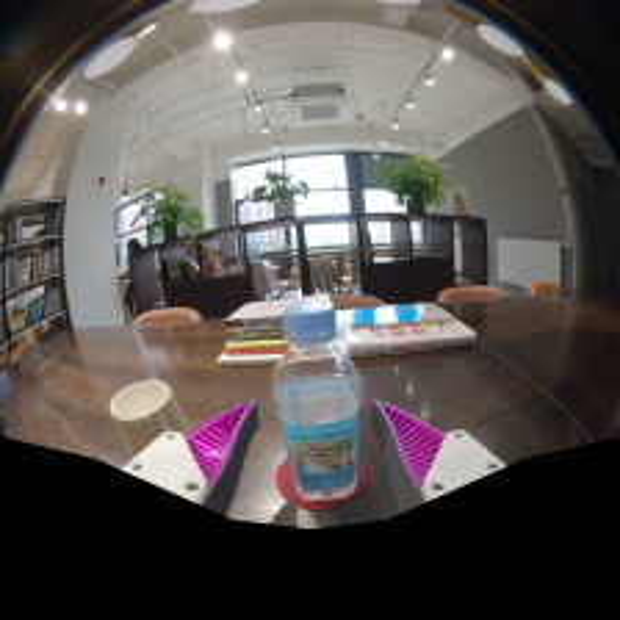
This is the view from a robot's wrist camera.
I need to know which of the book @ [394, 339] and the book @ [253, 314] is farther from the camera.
The book @ [253, 314].

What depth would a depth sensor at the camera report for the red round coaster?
Roughly 19.7 cm.

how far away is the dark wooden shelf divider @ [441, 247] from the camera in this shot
Roughly 171.2 cm.

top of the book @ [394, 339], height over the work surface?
Roughly 3.0 cm.

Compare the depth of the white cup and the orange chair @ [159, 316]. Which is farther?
The orange chair.

